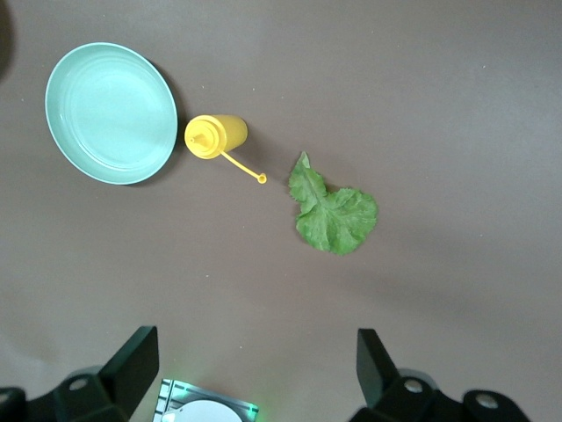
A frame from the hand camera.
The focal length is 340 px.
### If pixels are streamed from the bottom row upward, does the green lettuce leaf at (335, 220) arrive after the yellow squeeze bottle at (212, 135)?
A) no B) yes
A

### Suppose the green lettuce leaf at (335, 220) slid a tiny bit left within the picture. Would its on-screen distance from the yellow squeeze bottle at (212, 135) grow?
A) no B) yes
A

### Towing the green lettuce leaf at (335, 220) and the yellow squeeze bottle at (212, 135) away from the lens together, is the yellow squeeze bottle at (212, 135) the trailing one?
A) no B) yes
B

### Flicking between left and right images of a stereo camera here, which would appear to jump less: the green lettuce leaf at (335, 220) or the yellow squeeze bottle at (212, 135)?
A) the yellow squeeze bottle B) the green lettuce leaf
B

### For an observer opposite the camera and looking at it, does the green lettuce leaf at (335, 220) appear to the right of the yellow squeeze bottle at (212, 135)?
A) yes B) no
B

